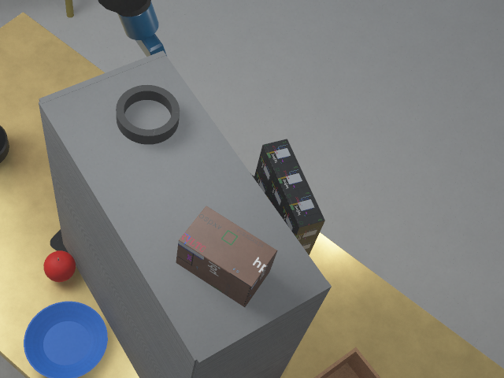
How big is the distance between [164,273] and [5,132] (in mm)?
813

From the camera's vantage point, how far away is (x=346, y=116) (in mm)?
2901

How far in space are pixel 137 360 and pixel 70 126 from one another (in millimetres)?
498

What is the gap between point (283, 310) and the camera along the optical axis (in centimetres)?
108.2

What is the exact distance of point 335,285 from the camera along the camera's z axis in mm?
1678

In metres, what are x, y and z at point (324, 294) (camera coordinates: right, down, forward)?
(0.109, 0.157, 1.128)

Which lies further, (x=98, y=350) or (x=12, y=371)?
(x=12, y=371)

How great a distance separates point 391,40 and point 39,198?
74.80 inches

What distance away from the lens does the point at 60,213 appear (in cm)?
149.6

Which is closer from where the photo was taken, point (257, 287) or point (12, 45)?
point (257, 287)

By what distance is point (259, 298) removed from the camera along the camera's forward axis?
1.09 m

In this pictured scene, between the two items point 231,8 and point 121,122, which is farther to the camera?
point 231,8

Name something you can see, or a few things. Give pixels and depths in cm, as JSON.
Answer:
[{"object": "plate", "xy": [65, 340], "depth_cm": 153.0}]

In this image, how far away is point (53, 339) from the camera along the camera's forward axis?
1528 millimetres

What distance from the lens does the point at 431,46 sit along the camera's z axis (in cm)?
315.0

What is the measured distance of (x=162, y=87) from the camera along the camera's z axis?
4.123 ft

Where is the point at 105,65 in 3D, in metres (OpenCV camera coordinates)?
(-0.554, -0.468, 2.868)

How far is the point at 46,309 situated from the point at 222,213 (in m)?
0.58
